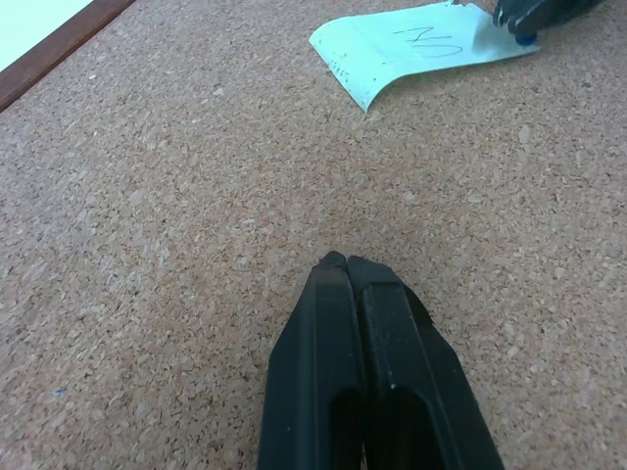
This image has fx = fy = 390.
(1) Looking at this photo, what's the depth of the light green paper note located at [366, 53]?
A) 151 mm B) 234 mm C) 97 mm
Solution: A
